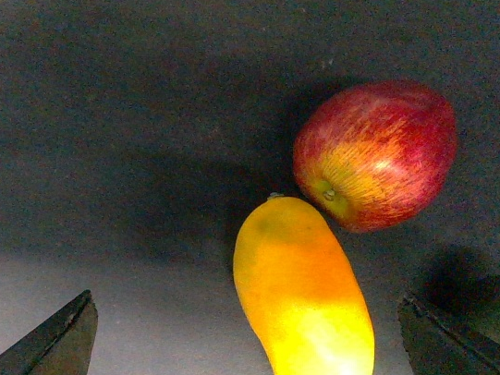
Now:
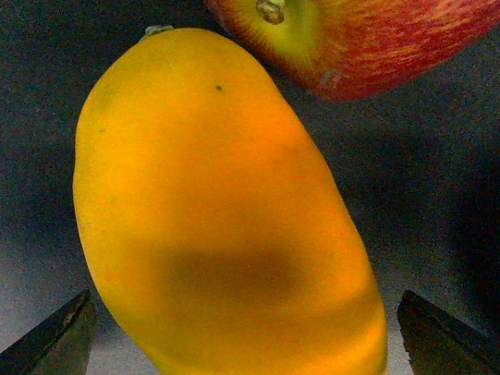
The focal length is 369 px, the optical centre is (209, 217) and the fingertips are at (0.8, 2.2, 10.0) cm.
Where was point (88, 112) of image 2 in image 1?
[250, 229]
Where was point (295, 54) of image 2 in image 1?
[336, 213]
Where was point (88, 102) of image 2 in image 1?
[250, 224]
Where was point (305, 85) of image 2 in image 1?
[341, 225]
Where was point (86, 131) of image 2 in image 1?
[252, 237]
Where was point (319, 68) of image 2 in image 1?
[347, 221]
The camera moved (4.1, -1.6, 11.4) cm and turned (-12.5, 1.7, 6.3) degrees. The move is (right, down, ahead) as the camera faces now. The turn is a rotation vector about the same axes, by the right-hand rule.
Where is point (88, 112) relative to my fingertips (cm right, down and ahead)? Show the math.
In image 1: (250, 229)
Lens distortion: small
Corrected for the turn = (250, 229) rotated by (12.5, -1.7, -6.3) degrees = (236, 144)
Shift in x = 236 - 88 = 148 px
Pixels from centre = 236 - 209 = 27 px
Depth = (focal length · move right - pixels from centre · move ahead) / shift = (369 · 4.1 - 27 · 11.4) / 148 = (1512.9 - 307.8) / 148 = 1205.1 / 148 = 8.1 cm
Right of the camera = (x - centre x) · depth / focal length = (88 - 209) · 8.1 / 369 = -2.7 cm
Down from the camera = (y - centre y) · depth / focal length = (112 - 217) · 8.1 / 369 = -2.3 cm
From the fingertips = (right, down, depth) - fingertips = (-2.7, -2.3, 8.1) - (0.8, 2.2, 10.0) = (-3.5, -4.5, -1.9) cm
Between the fingers? no
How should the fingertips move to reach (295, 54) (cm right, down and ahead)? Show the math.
In image 1: (336, 213)
Lens distortion: small
Corrected for the turn = (336, 213) rotated by (12.5, -1.7, -6.3) degrees = (322, 118)
Shift in y = 118 - 54 = 64 px
Pixels from centre = 118 - 217 = -99 px
Depth = (focal length · move down - pixels from centre · move ahead) / shift = (369 · (-1.6) - (-99) · 11.4) / 64 = (-590.4 - (-1128.6)) / 64 = 538.2 / 64 = 8.4 cm
Right of the camera = (x - centre x) · depth / focal length = (295 - 209) · 8.4 / 369 = 2.0 cm
Down from the camera = (y - centre y) · depth / focal length = (54 - 217) · 8.4 / 369 = -3.7 cm
From the fingertips = (right, down, depth) - fingertips = (2.0, -3.7, 8.4) - (0.8, 2.2, 10.0) = (1.2, -5.9, -1.6) cm
Between the fingers? no
